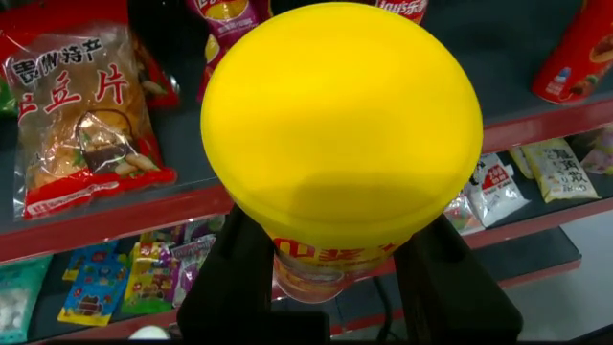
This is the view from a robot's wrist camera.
How far does the yellow lid at <340, 115> lie from the point of view of this shot (inches)? Digits only.
Answer: 2.6
How far does pixel <375, 159> lie from the point of view of this shot (inches)? Digits only.
Answer: 2.5
How far does pixel <490, 259> lie from the point of view of this shot (inches)? Digits only.
Answer: 43.2
How far does pixel <85, 330> lie from the point of view of this shot (inches)? Digits only.
Answer: 26.9
How far does pixel <147, 270> lie from the point of view of this shot (inches)? Digits only.
Answer: 28.9
How far does pixel <383, 309> lie from the point of view of this shot (inches)? Digits only.
Answer: 41.3
